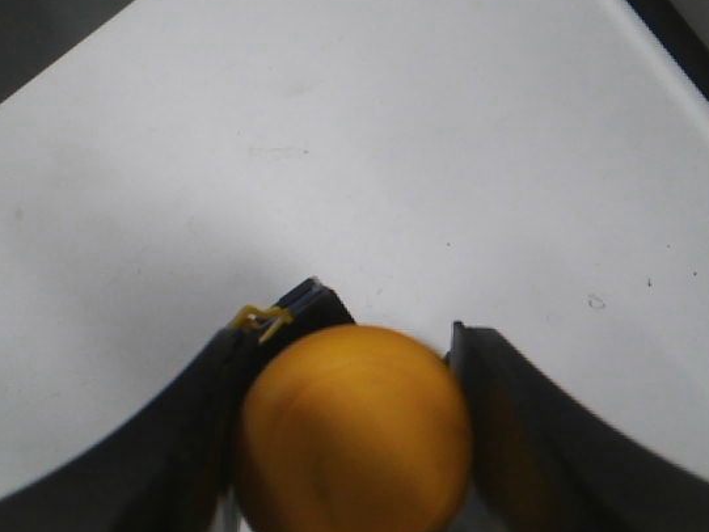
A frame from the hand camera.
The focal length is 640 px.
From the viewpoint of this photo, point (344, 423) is four inches away.
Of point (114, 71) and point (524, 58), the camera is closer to point (114, 71).
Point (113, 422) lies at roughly ten inches from the camera.
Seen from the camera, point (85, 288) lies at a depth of ten inches.
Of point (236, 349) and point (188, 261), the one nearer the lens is point (236, 349).
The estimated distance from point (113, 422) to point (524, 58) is nine inches.
